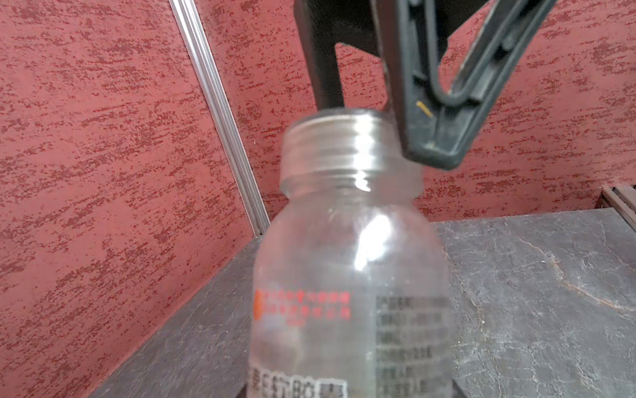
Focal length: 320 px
Report the depth value at the spot at pixel column 260, row 225. Reply in plain English.
The estimated depth of the spot at pixel column 260, row 225 from the camera is 84.1 cm.

Which of these is closer to the viewer: the spot at pixel column 36, row 78 or the spot at pixel column 529, row 344? Reply in plain English.
Between the spot at pixel column 36, row 78 and the spot at pixel column 529, row 344, the one closer to the camera is the spot at pixel column 529, row 344.

Can you see whether the spot at pixel column 193, row 29 or the spot at pixel column 623, row 19 is farther from the camera? Reply in plain English.
Of the spot at pixel column 193, row 29 and the spot at pixel column 623, row 19, the more distant from the viewpoint is the spot at pixel column 193, row 29.

What's the depth to the spot at pixel column 287, row 237? Reply in plain English.
In this image, the depth of the spot at pixel column 287, row 237 is roughly 7.3 cm.

What is the distance between the camera and the spot at pixel column 592, row 353? Reply in plain English.
Looking through the camera, the spot at pixel column 592, row 353 is about 28.0 cm away.

